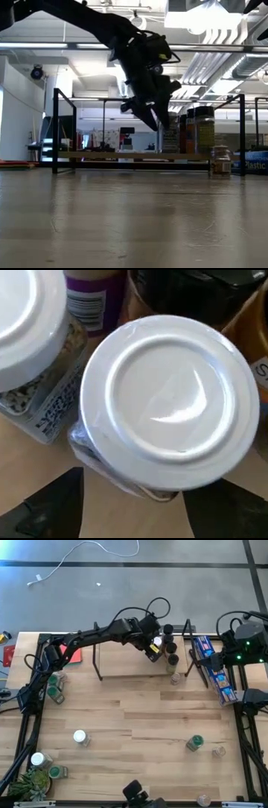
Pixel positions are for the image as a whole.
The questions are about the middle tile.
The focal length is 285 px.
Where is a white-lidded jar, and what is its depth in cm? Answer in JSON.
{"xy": [168, 401], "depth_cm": 6.6}
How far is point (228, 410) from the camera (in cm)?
6.5
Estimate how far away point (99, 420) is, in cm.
6.5
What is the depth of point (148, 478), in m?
0.064
